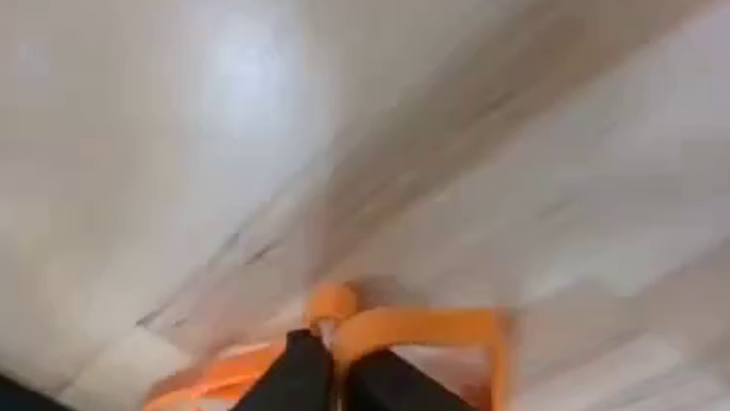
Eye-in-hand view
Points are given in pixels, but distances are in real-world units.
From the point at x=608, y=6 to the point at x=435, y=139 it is 2.5 centimeters.
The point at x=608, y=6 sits 7.5 centimeters from the camera.
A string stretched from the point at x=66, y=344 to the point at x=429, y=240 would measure 8.3 centimeters.
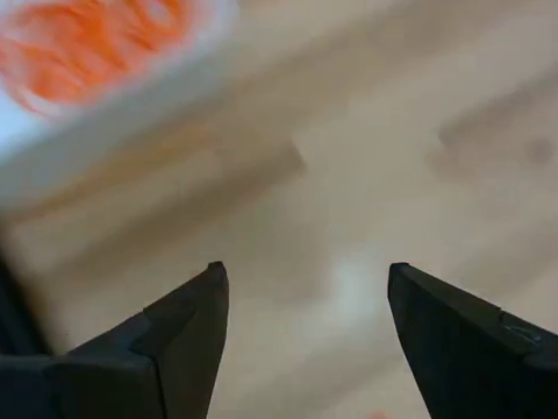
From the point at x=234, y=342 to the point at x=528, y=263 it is 21.5 centimeters.
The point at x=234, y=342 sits 25.0 centimeters from the camera.
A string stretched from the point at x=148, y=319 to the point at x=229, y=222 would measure 18.5 centimeters.
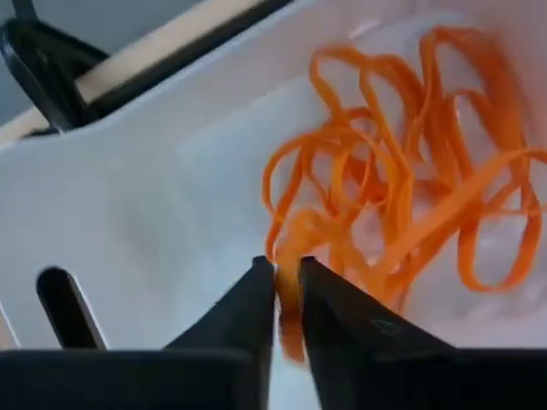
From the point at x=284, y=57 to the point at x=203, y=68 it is 4.4 centimeters.
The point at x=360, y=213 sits 16.1 centimeters from the camera.
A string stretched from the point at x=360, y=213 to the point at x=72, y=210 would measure 12.3 centimeters.
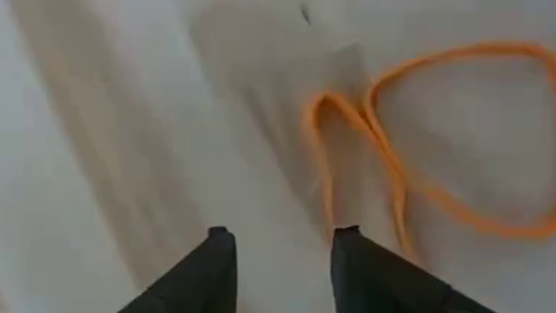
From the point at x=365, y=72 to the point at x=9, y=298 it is 13.7 centimeters.
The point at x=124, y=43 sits 14.1 centimeters from the camera.
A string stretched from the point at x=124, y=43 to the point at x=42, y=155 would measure 4.4 centimeters.
